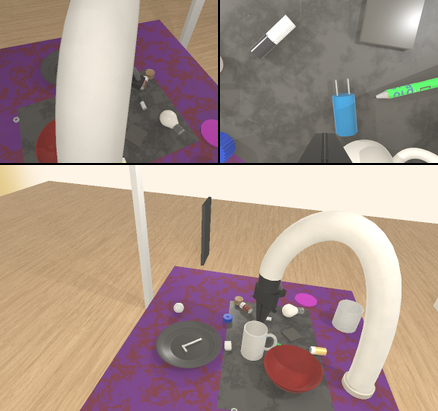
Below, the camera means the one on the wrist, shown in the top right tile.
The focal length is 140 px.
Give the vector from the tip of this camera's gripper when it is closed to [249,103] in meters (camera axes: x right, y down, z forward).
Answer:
(-0.089, -0.024, 0.039)

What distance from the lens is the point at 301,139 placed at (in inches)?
6.66

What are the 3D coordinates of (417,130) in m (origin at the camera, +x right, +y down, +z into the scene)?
(0.108, 0.060, 0.169)

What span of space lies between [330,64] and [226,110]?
13.2cm

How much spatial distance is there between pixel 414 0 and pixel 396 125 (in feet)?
0.450

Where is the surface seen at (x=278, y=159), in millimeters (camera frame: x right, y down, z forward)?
(-63, 97, 173)

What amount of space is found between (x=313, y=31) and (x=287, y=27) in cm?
2.7

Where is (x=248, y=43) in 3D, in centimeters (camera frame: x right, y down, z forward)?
(-8.7, -4.1, 14.9)

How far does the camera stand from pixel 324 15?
0.477 ft

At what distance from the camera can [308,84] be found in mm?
158

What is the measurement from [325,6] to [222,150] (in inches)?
7.52

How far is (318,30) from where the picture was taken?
0.485 ft

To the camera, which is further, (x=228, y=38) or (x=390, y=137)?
(x=390, y=137)

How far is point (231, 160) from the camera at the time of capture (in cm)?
17.3

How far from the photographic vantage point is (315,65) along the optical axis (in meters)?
0.154

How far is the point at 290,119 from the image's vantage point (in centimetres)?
16.5

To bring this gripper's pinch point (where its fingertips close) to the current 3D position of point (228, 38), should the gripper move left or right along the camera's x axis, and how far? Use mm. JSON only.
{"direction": "left", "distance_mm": 104}

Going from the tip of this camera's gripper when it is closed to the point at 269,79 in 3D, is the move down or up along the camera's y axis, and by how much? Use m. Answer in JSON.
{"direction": "up", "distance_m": 0.051}

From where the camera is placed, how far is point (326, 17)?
0.478 feet

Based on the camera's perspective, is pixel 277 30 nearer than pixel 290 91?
Yes

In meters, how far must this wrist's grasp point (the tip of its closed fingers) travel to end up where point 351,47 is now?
0.095

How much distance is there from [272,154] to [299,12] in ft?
0.556

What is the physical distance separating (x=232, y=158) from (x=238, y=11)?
0.174m

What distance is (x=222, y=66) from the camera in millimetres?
151
